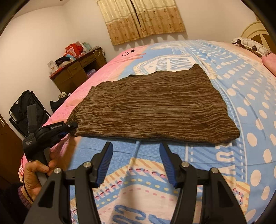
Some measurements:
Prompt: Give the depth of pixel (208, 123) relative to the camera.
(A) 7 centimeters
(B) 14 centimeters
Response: (B)

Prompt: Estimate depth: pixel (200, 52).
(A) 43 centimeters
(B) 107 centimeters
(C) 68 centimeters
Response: (A)

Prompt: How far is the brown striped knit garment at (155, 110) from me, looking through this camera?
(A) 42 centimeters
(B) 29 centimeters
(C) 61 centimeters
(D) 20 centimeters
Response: (D)

